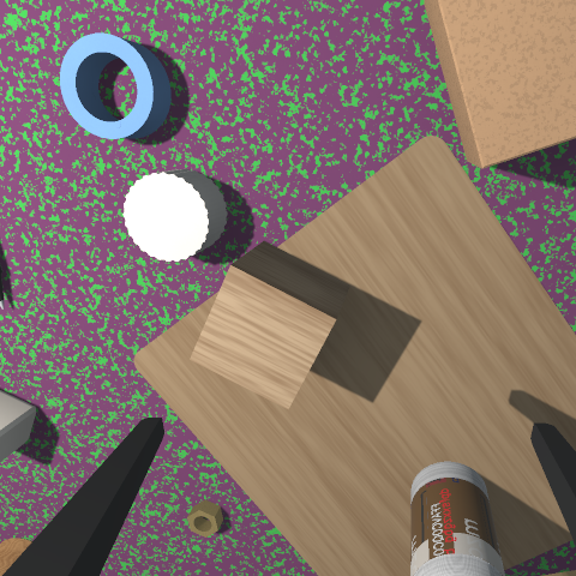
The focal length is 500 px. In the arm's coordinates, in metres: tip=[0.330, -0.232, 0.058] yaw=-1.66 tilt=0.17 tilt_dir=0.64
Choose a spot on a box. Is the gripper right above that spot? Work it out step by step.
Box: at (564, 67)
Spot straight below the gripper: (379, 279)
Offset right in the image ≈ 0.068 m
Offset up in the image ≈ 0.100 m
Image right, in the arm's axes = (cos(yaw), sin(yaw)) = (cos(-1.66), sin(-1.66)) = (-0.089, -0.996)
Image up, in the arm's axes = (-sin(yaw), cos(yaw)) = (0.996, -0.089)
Move = offset right × image right + offset up × image up = 0.068 × (-0.089, -0.996) + 0.100 × (0.996, -0.089) = (0.094, -0.077) m
Target = tip + move = (0.330, -0.232) + (0.094, -0.077) = (0.424, -0.309) m
Distance to move = √(0.094² + (-0.077)²) = 0.122 m
Lined up (within 0.02 m)? 0.122 ≥ 0.02, so no
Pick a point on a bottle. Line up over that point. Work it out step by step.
Bottle: at (453, 523)
Spot straight below the gripper: (379, 279)
Offset right in the image ≈ 0.043 m
Offset up in the image ≈ -0.114 m
Image right, in the arm's axes = (cos(yaw), sin(yaw)) = (cos(-1.66), sin(-1.66)) = (-0.089, -0.996)
Image up, in the arm's axes = (-sin(yaw), cos(yaw)) = (0.996, -0.089)
Move = offset right × image right + offset up × image up = 0.043 × (-0.089, -0.996) + (-0.114) × (0.996, -0.089) = (-0.117, -0.033) m
Target = tip + move = (0.330, -0.232) + (-0.117, -0.033) = (0.213, -0.265) m
Distance to move = √((-0.117)² + (-0.033)²) = 0.122 m
Already lined up (within 0.02 m)? 0.122 ≥ 0.02, so no
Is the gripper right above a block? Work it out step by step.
Block: at (269, 322)
Spot straight below the gripper: (379, 279)
Offset right in the image ≈ -0.048 m
Offset up in the image ≈ -0.007 m
Image right, in the arm's axes = (cos(yaw), sin(yaw)) = (cos(-1.66), sin(-1.66)) = (-0.089, -0.996)
Image up, in the arm's axes = (-sin(yaw), cos(yaw)) = (0.996, -0.089)
Move = offset right × image right + offset up × image up = -0.048 × (-0.089, -0.996) + (-0.007) × (0.996, -0.089) = (-0.003, 0.048) m
Target = tip + move = (0.330, -0.232) + (-0.003, 0.048) = (0.327, -0.184) m
Distance to move = √((-0.003)² + 0.048²) = 0.048 m
Lined up (within 0.02 m)? 0.048 ≥ 0.02, so no
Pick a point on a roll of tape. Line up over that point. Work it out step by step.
Roll of tape: at (87, 93)
Spot straight below the gripper: (379, 279)
Offset right in the image ≈ -0.152 m
Offset up in the image ≈ 0.096 m
Image right, in the arm's axes = (cos(yaw), sin(yaw)) = (cos(-1.66), sin(-1.66)) = (-0.089, -0.996)
Image up, in the arm's axes = (-sin(yaw), cos(yaw)) = (0.996, -0.089)
Move = offset right × image right + offset up × image up = -0.152 × (-0.089, -0.996) + 0.096 × (0.996, -0.089) = (0.109, 0.143) m
Target = tip + move = (0.330, -0.232) + (0.109, 0.143) = (0.439, -0.089) m
Distance to move = √(0.109² + 0.143²) = 0.180 m
Already lined up (within 0.02 m)? 0.180 ≥ 0.02, so no
